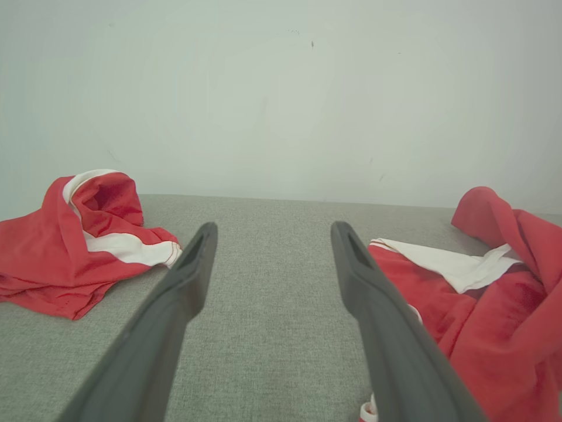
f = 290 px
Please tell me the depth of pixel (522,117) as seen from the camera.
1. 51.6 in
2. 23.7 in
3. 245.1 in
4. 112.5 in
2. 23.7 in
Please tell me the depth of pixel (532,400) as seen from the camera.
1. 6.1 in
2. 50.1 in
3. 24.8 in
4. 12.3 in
1. 6.1 in
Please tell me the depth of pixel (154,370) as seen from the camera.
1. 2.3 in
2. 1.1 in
1. 2.3 in
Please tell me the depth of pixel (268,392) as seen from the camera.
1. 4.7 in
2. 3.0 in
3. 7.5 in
3. 7.5 in
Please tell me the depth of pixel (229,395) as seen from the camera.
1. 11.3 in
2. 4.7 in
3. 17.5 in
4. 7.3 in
4. 7.3 in
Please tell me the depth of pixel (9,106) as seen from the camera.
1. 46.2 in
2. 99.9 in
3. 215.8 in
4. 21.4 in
4. 21.4 in
